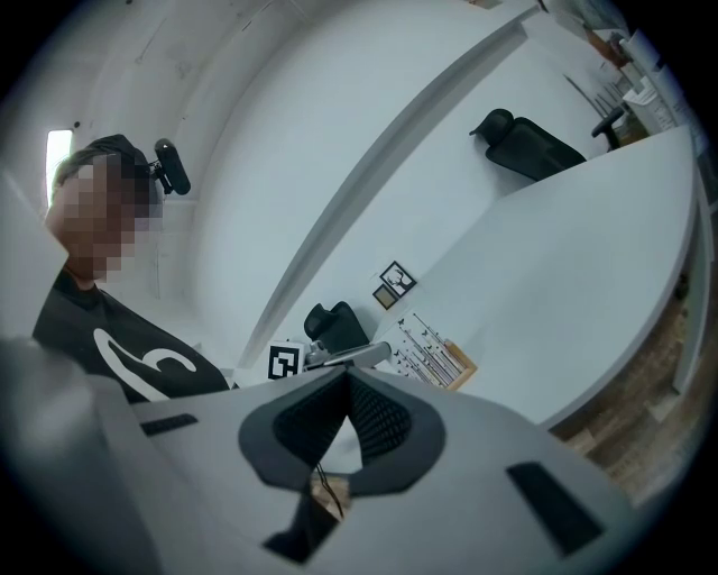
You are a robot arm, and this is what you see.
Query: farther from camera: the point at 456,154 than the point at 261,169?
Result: no
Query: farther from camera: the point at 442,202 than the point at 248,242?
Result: no
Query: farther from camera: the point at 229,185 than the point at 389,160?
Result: yes
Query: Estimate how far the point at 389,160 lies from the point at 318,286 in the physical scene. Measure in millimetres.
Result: about 1001 millimeters
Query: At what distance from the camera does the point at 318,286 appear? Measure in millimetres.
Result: about 1289 millimeters
